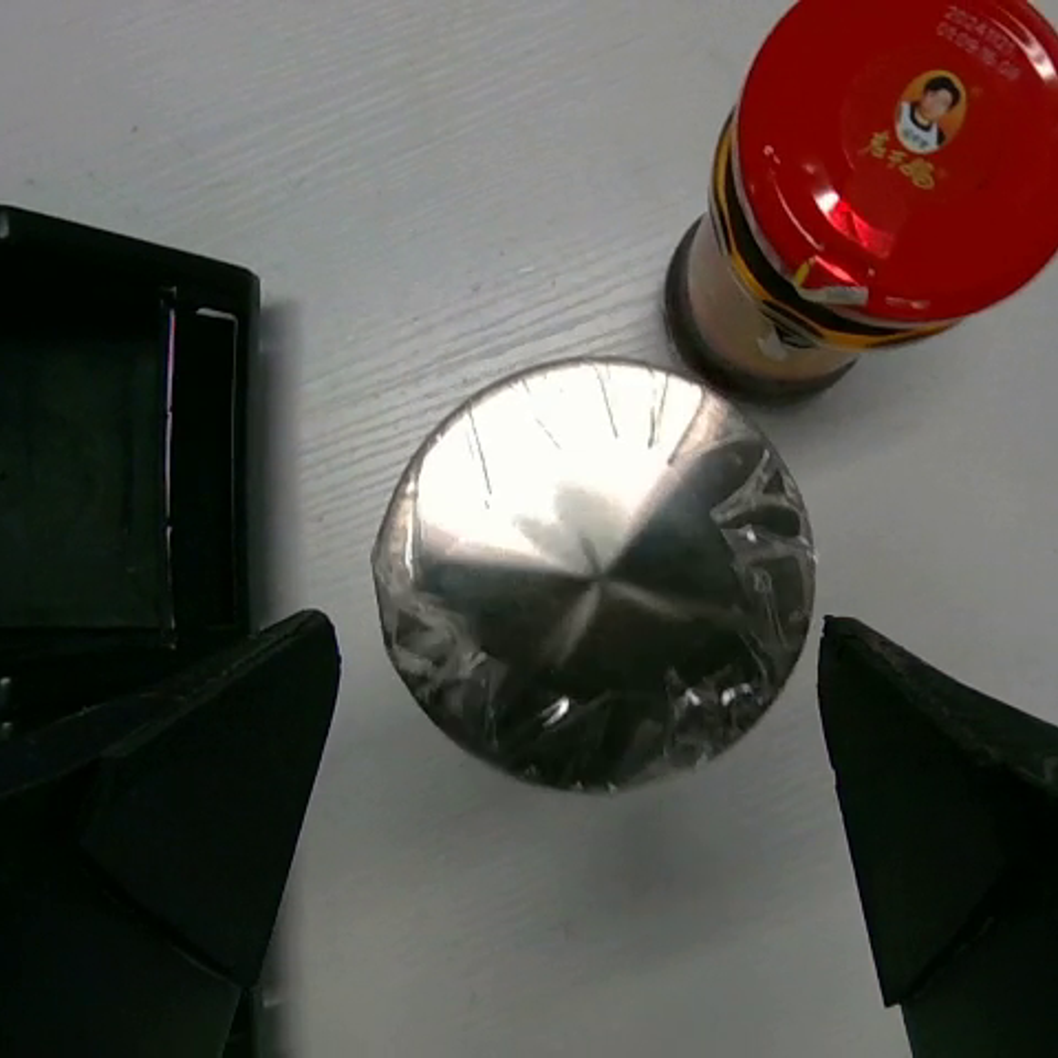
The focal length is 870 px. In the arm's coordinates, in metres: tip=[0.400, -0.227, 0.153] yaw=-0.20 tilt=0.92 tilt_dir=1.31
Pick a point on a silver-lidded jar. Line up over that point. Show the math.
Silver-lidded jar: at (594, 549)
Going straight down, the gripper lands at: (573, 634)
Gap right in the image ≈ 0.003 m
Gap up in the image ≈ 0.014 m
Image right, in the arm's axes = (cos(yaw), sin(yaw)) = (cos(-0.20), sin(-0.20)) = (0.980, -0.199)
Image up, in the arm's axes = (-sin(yaw), cos(yaw)) = (0.199, 0.980)
Move = gap right × image right + gap up × image up = 0.003 × (0.980, -0.199) + 0.014 × (0.199, 0.980) = (0.006, 0.013) m
Goal = tip + move = (0.400, -0.227) + (0.006, 0.013) = (0.406, -0.214) m
Distance to move = √(0.006² + 0.013²) = 0.014 m
Lined up before the move (within 0.02 m)? 0.014 < 0.02, so yes
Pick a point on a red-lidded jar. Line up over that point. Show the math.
Red-lidded jar: at (902, 155)
Going straight down, the gripper lands at: (573, 634)
Gap right in the image ≈ 0.058 m
Gap up in the image ≈ 0.084 m
Image right, in the arm's axes = (cos(yaw), sin(yaw)) = (cos(-0.20), sin(-0.20)) = (0.980, -0.199)
Image up, in the arm's axes = (-sin(yaw), cos(yaw)) = (0.199, 0.980)
Move = gap right × image right + gap up × image up = 0.058 × (0.980, -0.199) + 0.084 × (0.199, 0.980) = (0.074, 0.071) m
Goal = tip + move = (0.400, -0.227) + (0.074, 0.071) = (0.474, -0.156) m
Distance to move = √(0.074² + 0.071²) = 0.103 m
Lined up before the move (within 0.02 m)? 0.103 ≥ 0.02, so no
